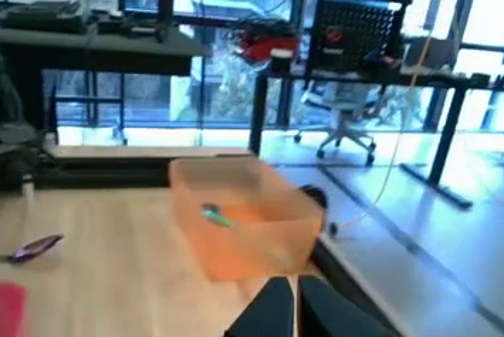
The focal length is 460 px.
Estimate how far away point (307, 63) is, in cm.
226.4
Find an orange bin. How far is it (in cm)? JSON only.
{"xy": [256, 249], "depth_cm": 46.3}
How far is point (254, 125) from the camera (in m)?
2.69
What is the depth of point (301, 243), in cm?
47.9
